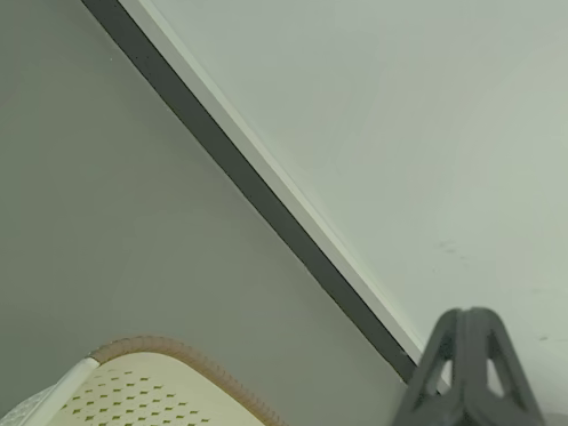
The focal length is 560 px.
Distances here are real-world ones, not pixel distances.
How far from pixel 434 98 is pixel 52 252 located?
1.363ft

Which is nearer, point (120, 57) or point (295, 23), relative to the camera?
point (295, 23)

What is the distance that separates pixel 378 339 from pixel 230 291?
24.3 centimetres

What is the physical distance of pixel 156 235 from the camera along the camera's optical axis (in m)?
0.696

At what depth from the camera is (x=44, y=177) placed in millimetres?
637

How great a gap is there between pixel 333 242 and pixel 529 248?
267 millimetres

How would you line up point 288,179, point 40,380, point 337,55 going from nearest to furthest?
1. point 40,380
2. point 337,55
3. point 288,179

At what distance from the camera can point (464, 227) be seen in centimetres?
69.0

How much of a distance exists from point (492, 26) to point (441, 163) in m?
0.164

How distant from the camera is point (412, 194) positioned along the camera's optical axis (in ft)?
2.290

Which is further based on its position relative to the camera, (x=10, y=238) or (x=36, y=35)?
(x=36, y=35)

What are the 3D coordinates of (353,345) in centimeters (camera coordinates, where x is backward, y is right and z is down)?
(-83.6, 10.1, 19.9)

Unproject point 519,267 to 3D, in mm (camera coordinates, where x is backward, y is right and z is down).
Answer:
(-686, 304, 66)

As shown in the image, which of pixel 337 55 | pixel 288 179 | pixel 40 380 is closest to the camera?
pixel 40 380

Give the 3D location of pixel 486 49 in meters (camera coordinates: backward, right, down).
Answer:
(-0.581, 0.209, -0.175)

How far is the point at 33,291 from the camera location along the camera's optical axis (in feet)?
1.894

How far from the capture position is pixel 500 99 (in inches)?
23.56

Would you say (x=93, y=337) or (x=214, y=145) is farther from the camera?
(x=214, y=145)

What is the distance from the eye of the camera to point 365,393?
81.2cm

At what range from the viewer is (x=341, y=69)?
0.658 meters

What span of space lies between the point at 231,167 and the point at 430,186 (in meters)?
0.257

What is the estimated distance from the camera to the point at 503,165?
63.1 centimetres

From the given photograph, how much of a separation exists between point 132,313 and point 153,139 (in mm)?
223
